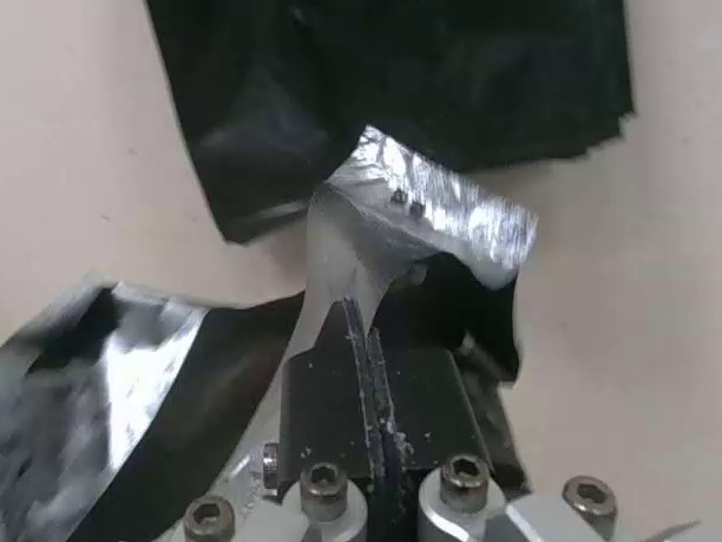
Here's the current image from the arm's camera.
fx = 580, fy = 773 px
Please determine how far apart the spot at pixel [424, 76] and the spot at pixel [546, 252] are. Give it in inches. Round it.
Around 7 inches.
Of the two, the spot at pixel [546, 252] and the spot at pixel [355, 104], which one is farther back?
The spot at pixel [546, 252].
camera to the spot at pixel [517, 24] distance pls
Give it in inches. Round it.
Around 13 inches.
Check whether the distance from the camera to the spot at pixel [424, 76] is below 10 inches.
No.
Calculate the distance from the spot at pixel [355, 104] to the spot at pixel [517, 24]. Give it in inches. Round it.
Around 5 inches.
